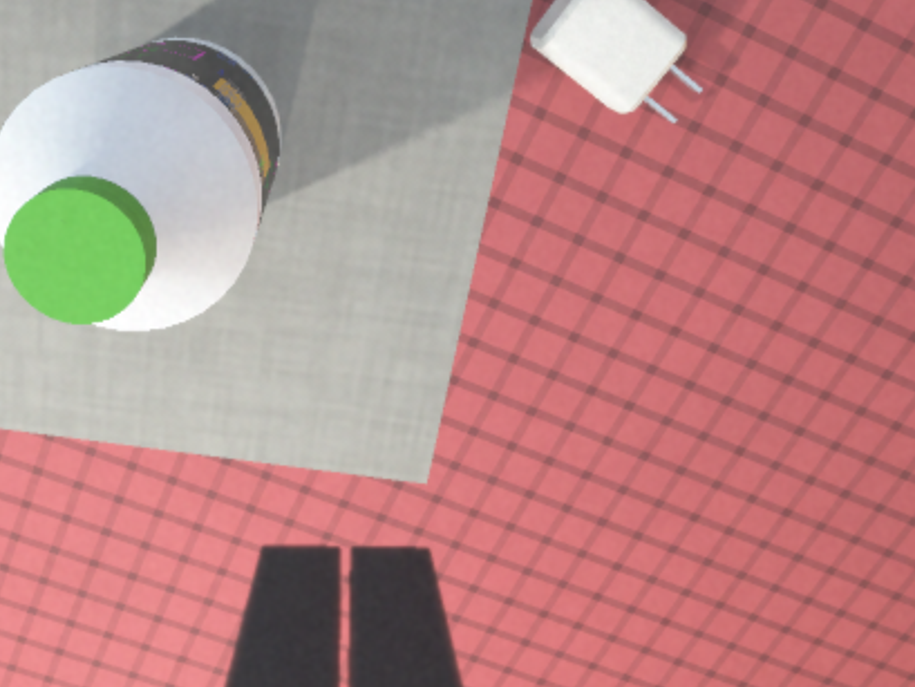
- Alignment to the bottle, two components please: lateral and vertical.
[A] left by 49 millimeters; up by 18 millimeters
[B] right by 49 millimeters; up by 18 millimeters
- [A]
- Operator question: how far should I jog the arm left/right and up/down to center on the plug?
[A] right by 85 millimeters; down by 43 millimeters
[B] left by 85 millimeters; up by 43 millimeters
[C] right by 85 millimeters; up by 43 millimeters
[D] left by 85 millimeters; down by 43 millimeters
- [C]
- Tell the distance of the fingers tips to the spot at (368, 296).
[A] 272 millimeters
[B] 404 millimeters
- [A]
